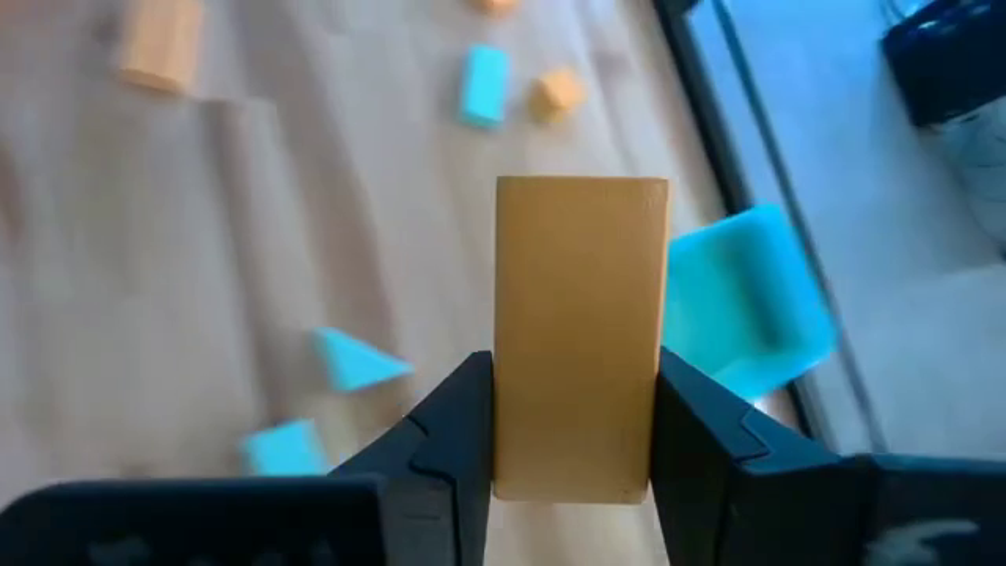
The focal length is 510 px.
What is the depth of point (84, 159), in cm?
28.5
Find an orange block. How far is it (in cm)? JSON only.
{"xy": [159, 63], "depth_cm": 29.9}
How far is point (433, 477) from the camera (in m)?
0.059
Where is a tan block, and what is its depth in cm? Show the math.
Pixel: (582, 227)
Opposite edges: (577, 502), (583, 178)
Span in the image = sqrt((583 - 577)^2 + (502 - 178)^2) = 324 px
Real span: about 5.8 cm
Distance = focal length * real span / span in the image = 510 * 5.8 / 324 = 9.1 cm
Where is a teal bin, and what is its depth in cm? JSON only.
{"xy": [748, 329], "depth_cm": 45.2}
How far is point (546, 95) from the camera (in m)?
0.392
